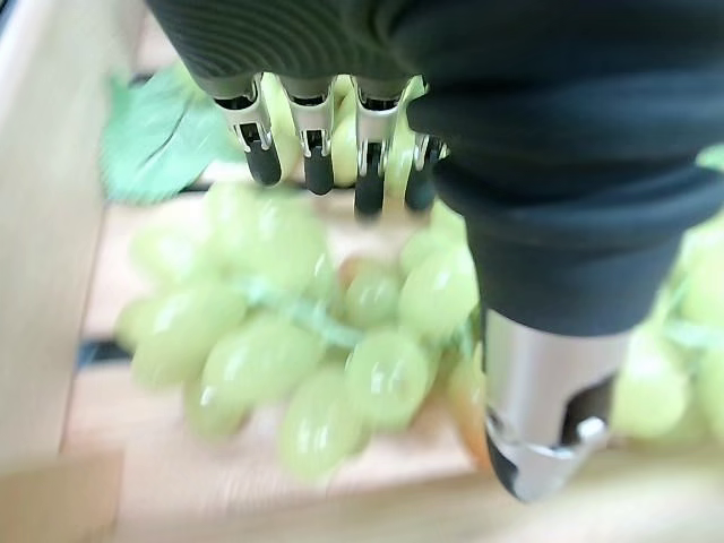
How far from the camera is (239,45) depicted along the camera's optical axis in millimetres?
75

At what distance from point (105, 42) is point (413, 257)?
19.4 centimetres

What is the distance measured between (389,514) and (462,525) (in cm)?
2.7

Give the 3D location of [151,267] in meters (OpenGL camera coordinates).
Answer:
(-0.080, 0.009, -0.130)

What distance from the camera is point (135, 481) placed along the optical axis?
14.2 centimetres

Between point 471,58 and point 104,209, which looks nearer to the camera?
point 471,58

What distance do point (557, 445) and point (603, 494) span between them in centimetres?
9.0

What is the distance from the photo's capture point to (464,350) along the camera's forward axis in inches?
5.49

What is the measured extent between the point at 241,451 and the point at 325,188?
0.400 feet

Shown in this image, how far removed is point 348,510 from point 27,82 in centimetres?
20.0

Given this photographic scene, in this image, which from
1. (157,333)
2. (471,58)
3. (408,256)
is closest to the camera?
(471,58)

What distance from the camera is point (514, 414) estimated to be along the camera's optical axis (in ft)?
0.238

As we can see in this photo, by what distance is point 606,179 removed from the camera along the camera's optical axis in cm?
4.6

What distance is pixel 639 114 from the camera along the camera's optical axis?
40mm

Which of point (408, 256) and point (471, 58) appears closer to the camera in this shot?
point (471, 58)

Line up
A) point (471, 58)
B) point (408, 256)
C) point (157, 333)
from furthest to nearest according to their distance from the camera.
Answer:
1. point (408, 256)
2. point (157, 333)
3. point (471, 58)

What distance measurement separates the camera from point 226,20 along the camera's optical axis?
68 millimetres

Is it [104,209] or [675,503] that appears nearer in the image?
[675,503]

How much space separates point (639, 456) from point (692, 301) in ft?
0.218

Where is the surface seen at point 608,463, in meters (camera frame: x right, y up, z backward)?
(0.096, -0.069, -0.143)

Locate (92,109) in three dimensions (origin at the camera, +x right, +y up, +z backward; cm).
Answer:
(-13.2, 8.7, -16.8)

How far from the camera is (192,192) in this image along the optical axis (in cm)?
18.9

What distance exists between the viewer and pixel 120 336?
6.24 inches
